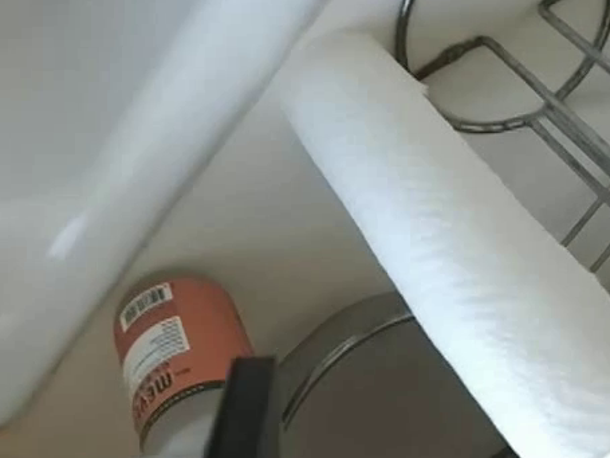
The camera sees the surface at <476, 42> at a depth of five hundred nine millimetres.
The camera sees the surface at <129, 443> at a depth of five hundred seventy-four millimetres.
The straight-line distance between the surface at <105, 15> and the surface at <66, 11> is forty-one millimetres.
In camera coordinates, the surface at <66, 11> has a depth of five hundred fifty-seven millimetres.
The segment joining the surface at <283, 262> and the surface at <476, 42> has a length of one hundred fifty-seven millimetres.
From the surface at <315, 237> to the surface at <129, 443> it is one hundred sixty-five millimetres.
